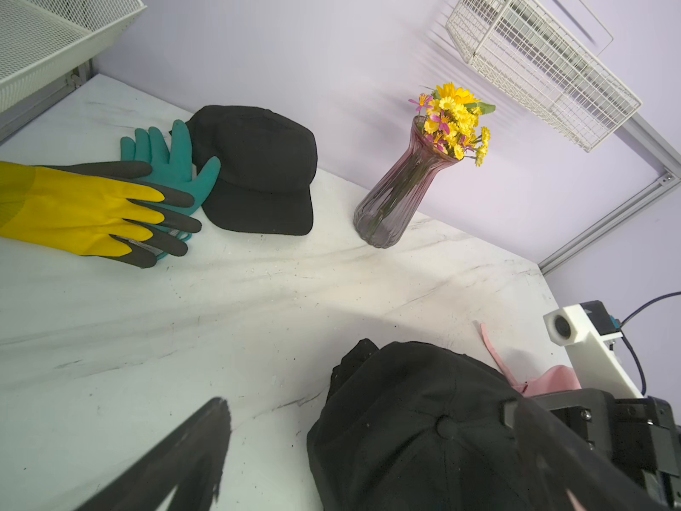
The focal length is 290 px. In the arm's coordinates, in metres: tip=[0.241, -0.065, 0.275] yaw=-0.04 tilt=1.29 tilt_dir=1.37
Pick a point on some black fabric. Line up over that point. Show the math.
Black fabric: at (263, 146)
Where the gripper would land: (233, 502)
Error right in the image ≈ -0.099 m (measured parallel to the ground, though from here the point appears right of the landing spot)
Error up in the image ≈ 0.385 m
Image right, in the arm's axes = (cos(yaw), sin(yaw)) = (cos(-0.04), sin(-0.04)) = (0.999, -0.040)
Image up, in the arm's axes = (-sin(yaw), cos(yaw)) = (0.040, 0.999)
Move = error right × image right + error up × image up = -0.099 × (0.999, -0.040) + 0.385 × (0.040, 0.999) = (-0.084, 0.389) m
Target = tip + move = (0.241, -0.065) + (-0.084, 0.389) = (0.157, 0.324) m
Distance to move = √((-0.084)² + 0.389²) = 0.398 m
Lined up before the move (within 0.02 m)? 0.398 ≥ 0.02, so no
